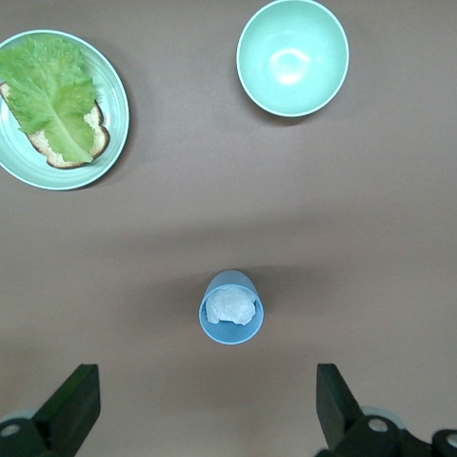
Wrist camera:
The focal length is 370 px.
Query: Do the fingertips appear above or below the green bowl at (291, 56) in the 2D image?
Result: Below.
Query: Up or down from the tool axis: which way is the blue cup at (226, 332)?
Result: Down.
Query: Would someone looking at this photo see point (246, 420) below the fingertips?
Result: Yes.
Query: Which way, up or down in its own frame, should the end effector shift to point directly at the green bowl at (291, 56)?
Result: Up.
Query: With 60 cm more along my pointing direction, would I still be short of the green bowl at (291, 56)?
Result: No.
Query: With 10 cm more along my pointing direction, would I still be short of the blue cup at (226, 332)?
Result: Yes.
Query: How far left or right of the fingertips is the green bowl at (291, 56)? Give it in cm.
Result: 8.7 cm right.
